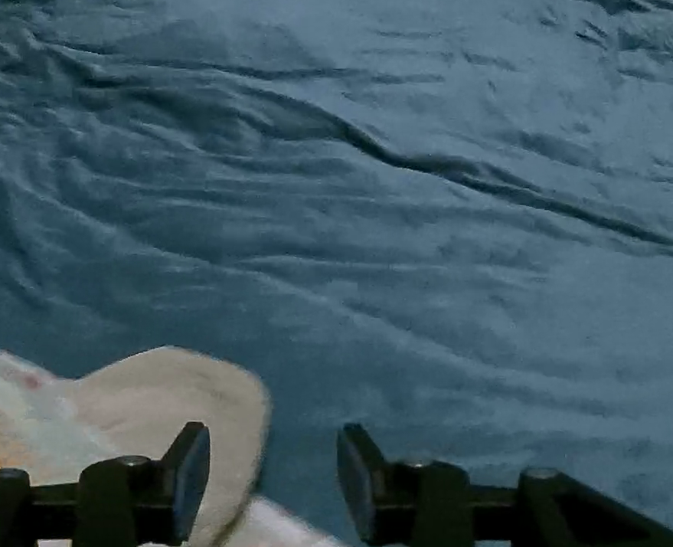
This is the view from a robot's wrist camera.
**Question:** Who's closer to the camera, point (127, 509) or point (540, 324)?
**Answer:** point (127, 509)

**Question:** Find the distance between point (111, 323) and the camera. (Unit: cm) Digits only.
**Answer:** 33.4

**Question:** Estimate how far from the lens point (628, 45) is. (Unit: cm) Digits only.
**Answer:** 89.0

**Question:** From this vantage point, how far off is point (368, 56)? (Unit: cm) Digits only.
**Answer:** 67.3

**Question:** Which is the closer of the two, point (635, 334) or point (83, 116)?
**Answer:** point (635, 334)

